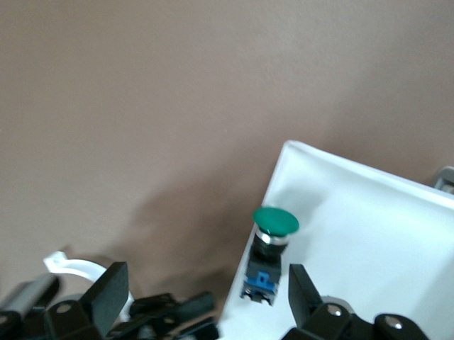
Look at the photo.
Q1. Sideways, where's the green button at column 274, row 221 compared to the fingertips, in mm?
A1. 49 millimeters to the right

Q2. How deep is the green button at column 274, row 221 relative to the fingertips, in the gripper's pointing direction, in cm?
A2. 6.4 centimeters

